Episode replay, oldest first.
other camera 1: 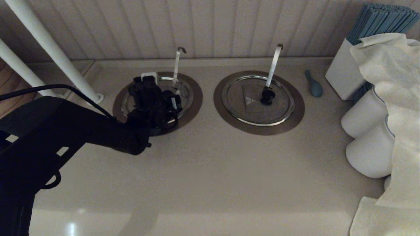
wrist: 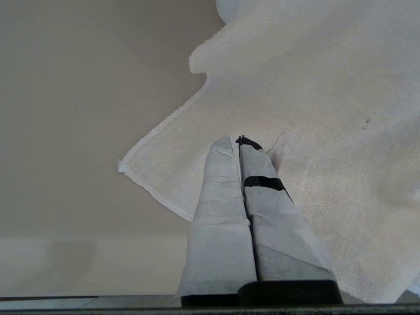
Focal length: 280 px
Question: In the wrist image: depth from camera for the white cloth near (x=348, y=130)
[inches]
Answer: 6.6 in

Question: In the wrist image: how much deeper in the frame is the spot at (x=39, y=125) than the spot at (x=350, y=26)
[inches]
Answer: 3.1 in

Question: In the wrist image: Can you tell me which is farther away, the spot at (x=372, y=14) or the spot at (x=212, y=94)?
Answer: The spot at (x=212, y=94)

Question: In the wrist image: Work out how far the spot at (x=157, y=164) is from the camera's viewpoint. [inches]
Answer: 7.9 in

